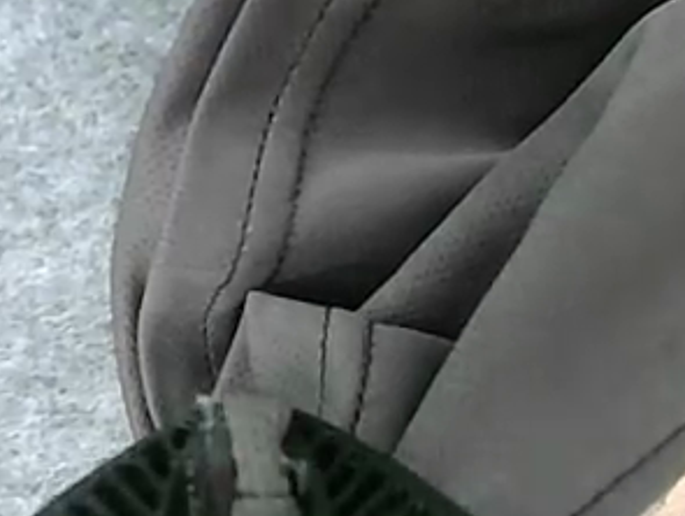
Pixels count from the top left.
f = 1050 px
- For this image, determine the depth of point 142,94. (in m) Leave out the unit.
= 0.151
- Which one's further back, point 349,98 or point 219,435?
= point 349,98
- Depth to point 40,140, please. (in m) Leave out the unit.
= 0.152
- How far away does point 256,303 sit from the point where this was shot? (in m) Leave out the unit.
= 0.150
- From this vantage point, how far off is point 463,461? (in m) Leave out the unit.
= 0.139
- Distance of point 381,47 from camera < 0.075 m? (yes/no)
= no
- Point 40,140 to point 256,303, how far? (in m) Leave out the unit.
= 0.040
